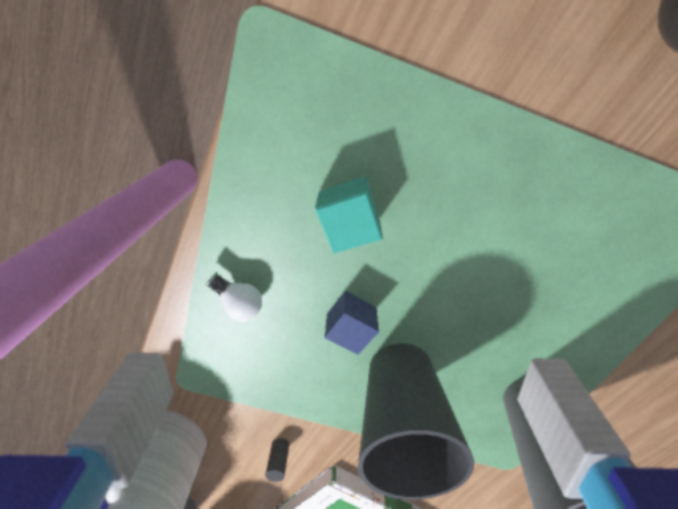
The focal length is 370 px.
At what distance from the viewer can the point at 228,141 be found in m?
0.209

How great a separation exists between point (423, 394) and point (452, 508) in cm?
25.0

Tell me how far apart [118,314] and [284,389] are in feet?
3.649

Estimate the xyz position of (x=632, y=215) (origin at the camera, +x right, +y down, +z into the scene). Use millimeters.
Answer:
(177, -24, 222)

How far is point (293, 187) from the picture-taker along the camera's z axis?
0.221 meters

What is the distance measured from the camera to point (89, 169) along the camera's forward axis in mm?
957

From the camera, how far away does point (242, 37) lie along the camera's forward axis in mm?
184

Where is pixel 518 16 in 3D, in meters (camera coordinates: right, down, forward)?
(0.087, -0.115, 0.177)

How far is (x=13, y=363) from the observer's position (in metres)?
1.315

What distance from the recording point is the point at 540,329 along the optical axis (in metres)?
0.266

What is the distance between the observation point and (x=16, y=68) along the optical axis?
2.777 ft

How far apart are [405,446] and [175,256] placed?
207mm

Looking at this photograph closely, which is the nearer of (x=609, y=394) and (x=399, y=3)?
(x=399, y=3)

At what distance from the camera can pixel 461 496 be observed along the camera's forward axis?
37.6 centimetres

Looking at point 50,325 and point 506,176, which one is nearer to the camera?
point 506,176

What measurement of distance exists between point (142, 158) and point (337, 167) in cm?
90.3

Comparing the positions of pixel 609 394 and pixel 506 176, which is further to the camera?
pixel 609 394
